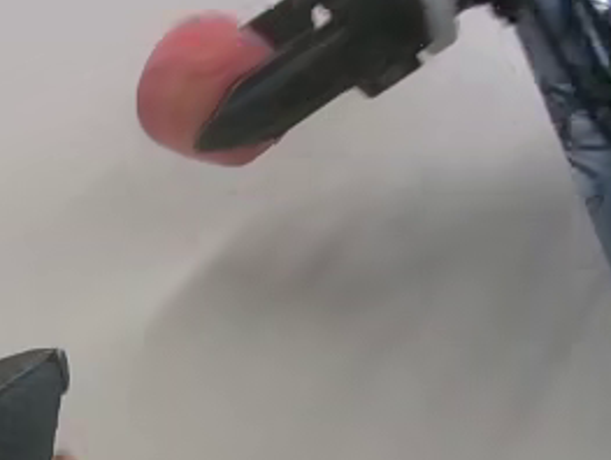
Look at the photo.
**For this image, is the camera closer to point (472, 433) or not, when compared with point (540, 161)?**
Yes.

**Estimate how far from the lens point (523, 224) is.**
The camera is 45.7 centimeters from point (523, 224).

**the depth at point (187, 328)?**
The camera is 40.5 centimeters from point (187, 328).

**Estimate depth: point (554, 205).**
About 46.8 centimeters.

